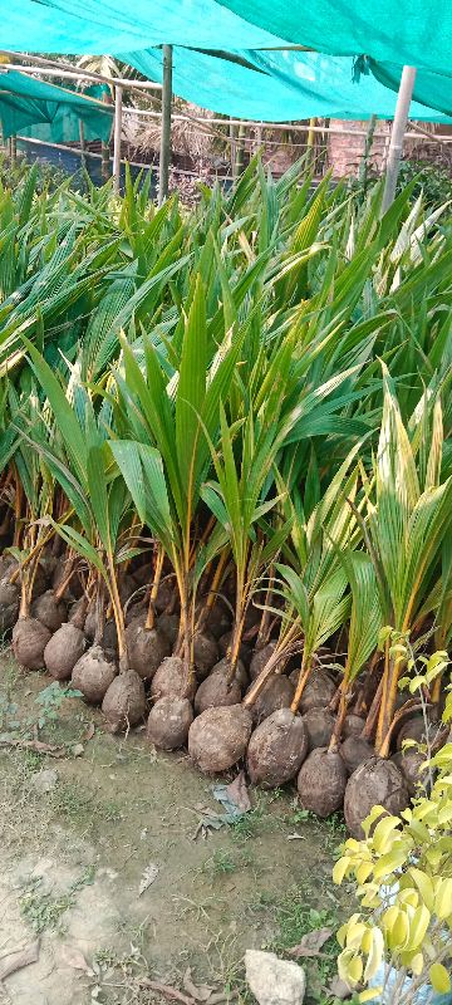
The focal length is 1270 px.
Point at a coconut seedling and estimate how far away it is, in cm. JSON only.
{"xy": [92, 526], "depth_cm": 384.4}
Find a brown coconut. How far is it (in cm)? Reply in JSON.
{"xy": [276, 749], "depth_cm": 360.7}
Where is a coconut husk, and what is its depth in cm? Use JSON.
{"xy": [373, 793], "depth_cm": 345.2}
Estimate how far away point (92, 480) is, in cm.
370.0
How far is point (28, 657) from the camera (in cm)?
411.0
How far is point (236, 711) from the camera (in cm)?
371.0
